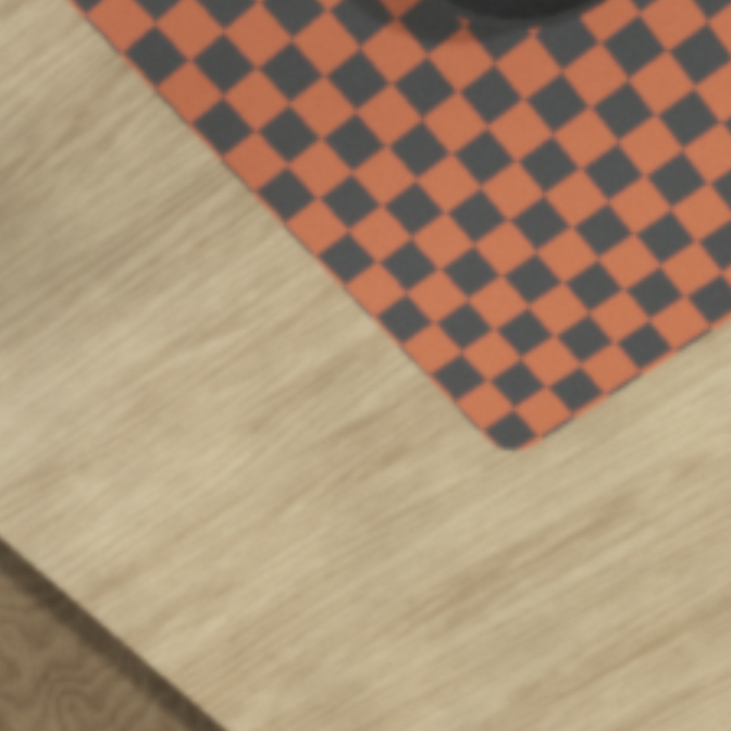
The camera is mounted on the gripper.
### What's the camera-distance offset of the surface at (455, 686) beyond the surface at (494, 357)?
About 9.0 cm further away.

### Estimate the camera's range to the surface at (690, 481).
Estimated at 48.0 cm.

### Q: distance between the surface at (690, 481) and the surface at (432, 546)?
The distance is about 10.8 cm.

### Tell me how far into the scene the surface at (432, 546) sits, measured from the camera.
Approximately 51.1 cm.

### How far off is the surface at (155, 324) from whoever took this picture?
The surface at (155, 324) sits about 47.0 cm away.

